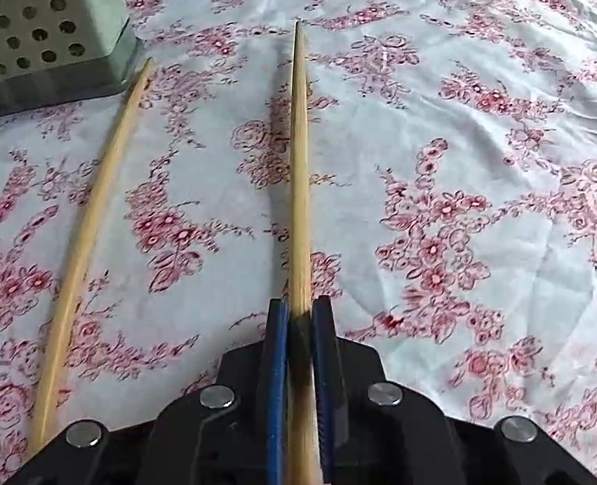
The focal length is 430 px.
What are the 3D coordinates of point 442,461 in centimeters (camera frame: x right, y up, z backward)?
(2.4, -3.7, -6.3)

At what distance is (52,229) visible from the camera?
0.158m

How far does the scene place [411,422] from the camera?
0.072 m

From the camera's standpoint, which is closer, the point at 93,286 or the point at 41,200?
the point at 93,286

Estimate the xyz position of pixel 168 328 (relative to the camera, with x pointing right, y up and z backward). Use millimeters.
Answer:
(-41, -28, -133)

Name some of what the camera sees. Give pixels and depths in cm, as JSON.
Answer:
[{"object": "loose chopstick", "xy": [91, 238], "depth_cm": 15.3}, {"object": "pale green perforated holder", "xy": [14, 7], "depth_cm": 15.7}]

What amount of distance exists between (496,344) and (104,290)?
13.2cm

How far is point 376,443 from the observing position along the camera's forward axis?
0.242 ft

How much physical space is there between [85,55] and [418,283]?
193 millimetres

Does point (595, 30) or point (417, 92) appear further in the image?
point (595, 30)

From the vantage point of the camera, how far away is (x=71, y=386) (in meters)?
0.121

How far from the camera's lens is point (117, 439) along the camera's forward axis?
7.4 centimetres

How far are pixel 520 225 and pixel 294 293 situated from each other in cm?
8.8

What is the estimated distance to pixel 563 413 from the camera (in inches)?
4.19

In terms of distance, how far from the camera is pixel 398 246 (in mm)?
146

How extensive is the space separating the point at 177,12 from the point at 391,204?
21.2 cm

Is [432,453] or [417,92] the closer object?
[432,453]

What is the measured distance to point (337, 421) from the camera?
77 millimetres
